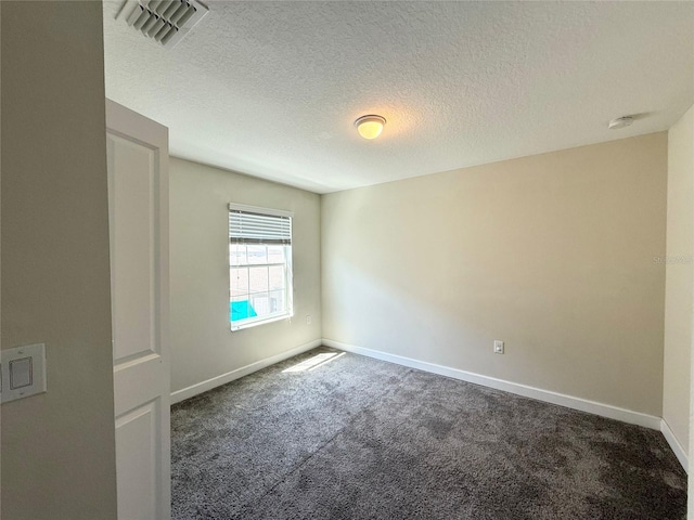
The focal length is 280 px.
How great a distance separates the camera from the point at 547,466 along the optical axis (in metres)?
1.87

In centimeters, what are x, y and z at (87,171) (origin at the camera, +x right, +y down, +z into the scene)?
(-65, -22, 70)

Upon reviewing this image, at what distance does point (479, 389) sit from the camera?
9.65 feet

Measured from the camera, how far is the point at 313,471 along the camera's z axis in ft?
6.00

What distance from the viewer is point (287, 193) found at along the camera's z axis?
388 cm

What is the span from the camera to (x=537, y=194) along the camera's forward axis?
2709 millimetres

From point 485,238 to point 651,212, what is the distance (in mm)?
1233

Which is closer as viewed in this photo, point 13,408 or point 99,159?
point 13,408

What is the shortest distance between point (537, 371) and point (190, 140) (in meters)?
3.84

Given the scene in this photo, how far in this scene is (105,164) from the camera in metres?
0.73

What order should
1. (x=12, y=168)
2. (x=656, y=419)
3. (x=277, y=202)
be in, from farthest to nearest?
1. (x=277, y=202)
2. (x=656, y=419)
3. (x=12, y=168)

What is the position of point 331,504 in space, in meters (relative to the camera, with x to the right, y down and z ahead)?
(-0.09, 1.40, 1.59)

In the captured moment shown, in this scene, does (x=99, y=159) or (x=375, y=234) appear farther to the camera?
(x=375, y=234)

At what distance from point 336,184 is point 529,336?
2.86 metres

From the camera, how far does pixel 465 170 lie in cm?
312

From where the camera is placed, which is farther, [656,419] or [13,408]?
[656,419]

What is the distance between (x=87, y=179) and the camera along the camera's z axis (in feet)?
2.29

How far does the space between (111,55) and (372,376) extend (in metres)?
3.37

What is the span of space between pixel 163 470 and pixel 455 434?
198cm

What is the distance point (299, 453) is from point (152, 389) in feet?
4.07

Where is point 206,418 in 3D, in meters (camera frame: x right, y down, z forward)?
(-1.23, 1.39, 2.44)

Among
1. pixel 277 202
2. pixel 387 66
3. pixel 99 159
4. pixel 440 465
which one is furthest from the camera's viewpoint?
pixel 277 202

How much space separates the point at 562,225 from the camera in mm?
2598
